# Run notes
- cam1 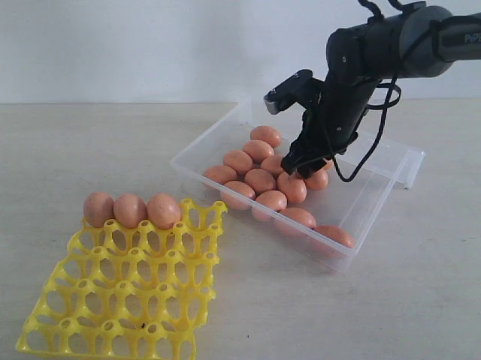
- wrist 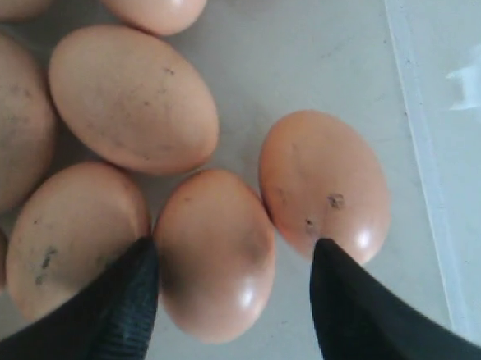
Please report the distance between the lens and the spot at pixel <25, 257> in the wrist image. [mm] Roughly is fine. 119 millimeters, roughly.
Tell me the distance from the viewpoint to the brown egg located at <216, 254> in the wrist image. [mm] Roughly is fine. It's 126 millimeters away.
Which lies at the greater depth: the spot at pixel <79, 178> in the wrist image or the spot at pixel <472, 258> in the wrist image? I think the spot at pixel <472, 258> in the wrist image.
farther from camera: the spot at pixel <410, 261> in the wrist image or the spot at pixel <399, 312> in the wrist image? The spot at pixel <410, 261> in the wrist image, I'd say.
